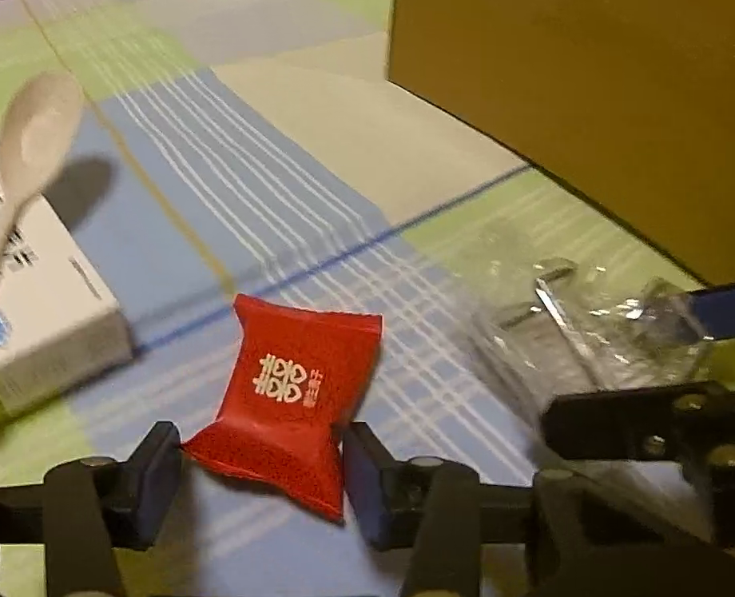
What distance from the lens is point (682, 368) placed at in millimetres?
177

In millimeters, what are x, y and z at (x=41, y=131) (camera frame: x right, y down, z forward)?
(-125, -66, 201)

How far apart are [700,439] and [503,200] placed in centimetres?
17.2

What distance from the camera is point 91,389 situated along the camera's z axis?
0.556 feet

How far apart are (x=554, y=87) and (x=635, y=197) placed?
63 millimetres

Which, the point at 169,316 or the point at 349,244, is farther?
the point at 349,244

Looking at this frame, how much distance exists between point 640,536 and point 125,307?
0.174m

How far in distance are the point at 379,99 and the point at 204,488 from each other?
0.240 m

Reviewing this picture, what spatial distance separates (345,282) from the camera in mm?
218

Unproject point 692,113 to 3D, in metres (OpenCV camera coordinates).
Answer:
(0.138, -0.074, 0.214)

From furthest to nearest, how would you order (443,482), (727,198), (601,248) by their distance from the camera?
(601,248)
(727,198)
(443,482)

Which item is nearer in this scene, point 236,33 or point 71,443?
point 71,443

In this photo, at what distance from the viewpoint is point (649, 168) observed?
24.3cm

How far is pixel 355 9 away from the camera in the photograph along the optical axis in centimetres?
43.2

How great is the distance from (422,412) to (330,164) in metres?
0.135

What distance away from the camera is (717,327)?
18.2 centimetres

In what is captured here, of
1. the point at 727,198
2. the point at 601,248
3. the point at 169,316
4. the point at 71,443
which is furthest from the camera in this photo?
the point at 601,248

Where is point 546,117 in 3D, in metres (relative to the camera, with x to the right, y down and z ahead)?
(0.089, -0.087, 0.273)

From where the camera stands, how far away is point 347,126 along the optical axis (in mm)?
296

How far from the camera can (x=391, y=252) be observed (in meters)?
0.232

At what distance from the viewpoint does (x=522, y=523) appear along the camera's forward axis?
0.096m

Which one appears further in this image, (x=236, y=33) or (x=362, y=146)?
(x=236, y=33)

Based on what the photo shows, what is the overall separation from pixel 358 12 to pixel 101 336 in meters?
0.358
